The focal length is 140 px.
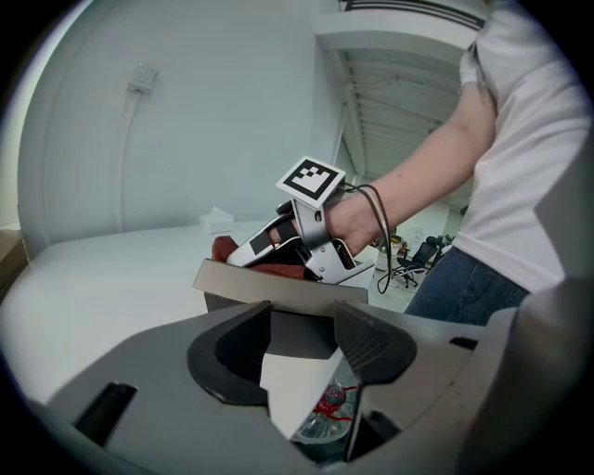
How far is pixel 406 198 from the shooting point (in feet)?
0.454

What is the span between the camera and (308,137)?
3.456ft

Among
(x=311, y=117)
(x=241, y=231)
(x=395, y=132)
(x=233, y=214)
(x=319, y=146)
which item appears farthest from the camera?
(x=395, y=132)

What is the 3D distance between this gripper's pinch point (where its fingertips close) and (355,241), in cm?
9.3

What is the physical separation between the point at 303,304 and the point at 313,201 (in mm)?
102

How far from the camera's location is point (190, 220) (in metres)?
0.503

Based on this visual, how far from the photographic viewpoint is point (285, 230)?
16.2 cm

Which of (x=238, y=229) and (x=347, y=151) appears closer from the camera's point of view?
(x=238, y=229)

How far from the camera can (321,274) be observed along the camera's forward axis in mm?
153

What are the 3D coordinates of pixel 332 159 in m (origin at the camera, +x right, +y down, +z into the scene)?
(0.456, -1.031, 1.678)

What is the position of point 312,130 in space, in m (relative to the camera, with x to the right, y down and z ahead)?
(0.124, -0.944, 1.055)

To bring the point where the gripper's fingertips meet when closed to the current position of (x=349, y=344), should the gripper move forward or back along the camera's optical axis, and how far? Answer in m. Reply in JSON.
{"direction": "back", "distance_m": 0.037}

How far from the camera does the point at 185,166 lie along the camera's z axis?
0.408m

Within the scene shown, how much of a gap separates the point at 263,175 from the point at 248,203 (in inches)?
7.72

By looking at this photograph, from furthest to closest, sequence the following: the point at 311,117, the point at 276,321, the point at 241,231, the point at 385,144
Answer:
the point at 385,144
the point at 311,117
the point at 241,231
the point at 276,321

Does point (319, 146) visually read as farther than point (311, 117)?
Yes

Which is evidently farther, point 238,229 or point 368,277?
point 238,229

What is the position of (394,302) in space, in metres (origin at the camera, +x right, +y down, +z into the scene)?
(1.437, 0.984, 1.722)

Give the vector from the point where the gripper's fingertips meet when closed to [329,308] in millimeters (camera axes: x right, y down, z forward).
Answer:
(16, 3, -8)

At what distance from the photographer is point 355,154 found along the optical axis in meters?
2.915

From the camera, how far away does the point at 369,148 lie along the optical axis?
2.755 m

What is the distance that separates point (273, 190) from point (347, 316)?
0.952 meters

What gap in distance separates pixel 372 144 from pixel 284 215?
350.4 cm

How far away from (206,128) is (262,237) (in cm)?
59.3

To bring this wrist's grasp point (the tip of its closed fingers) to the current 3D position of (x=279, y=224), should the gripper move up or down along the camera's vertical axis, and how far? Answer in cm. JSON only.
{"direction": "up", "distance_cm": 6.9}

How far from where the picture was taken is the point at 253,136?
2.037 feet

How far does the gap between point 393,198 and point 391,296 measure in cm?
239.6
